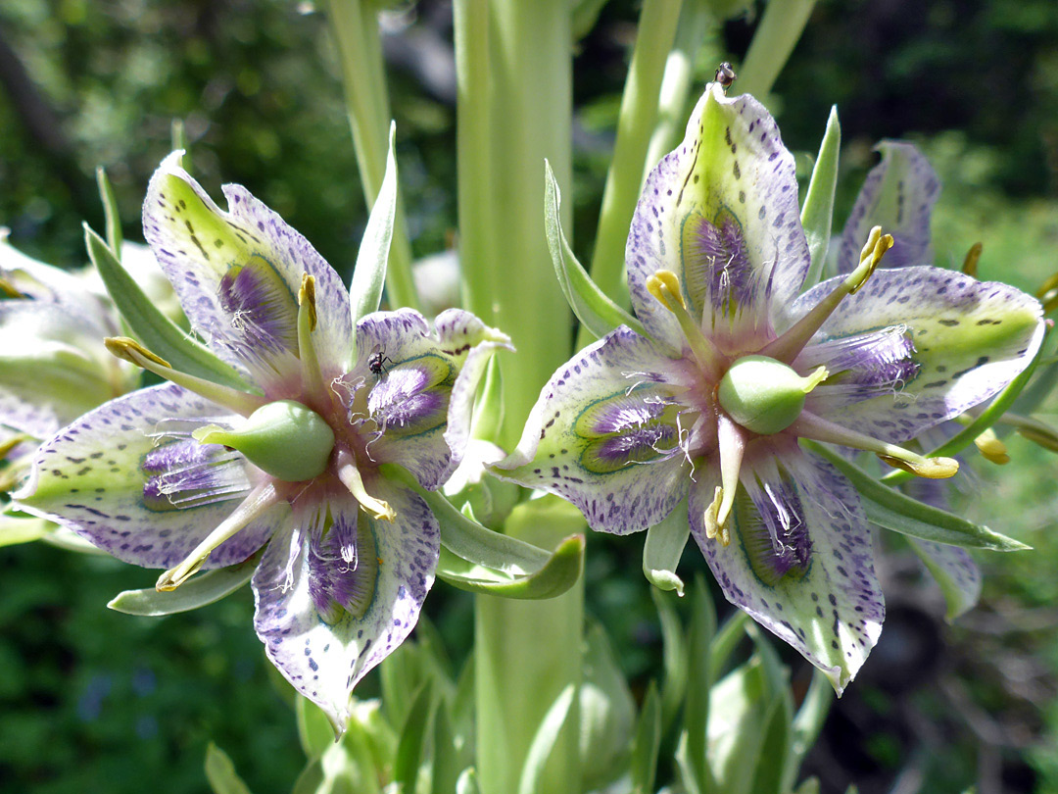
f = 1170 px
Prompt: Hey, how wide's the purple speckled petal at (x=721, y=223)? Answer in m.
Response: 0.011 m

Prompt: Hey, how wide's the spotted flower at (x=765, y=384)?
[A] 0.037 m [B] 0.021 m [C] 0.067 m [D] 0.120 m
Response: A

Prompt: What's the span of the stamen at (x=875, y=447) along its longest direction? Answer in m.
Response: 0.011 m

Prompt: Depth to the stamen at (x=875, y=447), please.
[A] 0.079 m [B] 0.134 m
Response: A

